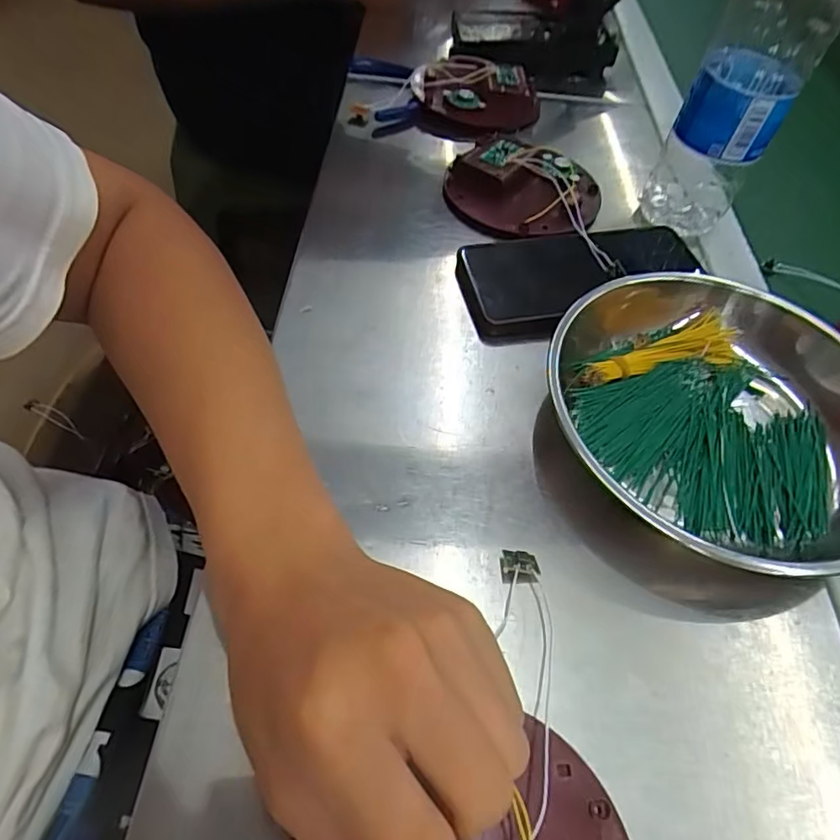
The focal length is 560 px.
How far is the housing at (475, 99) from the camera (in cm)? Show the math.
Endpoints: (410, 81), (539, 110)
True size ≈ 12.2 cm
Apparent size = √((539 − 410)² + (110 − 81)²) = 132 px
Depth = focal length × true size / apparent size = 560 × 12.2 / 132 = 51.8 cm
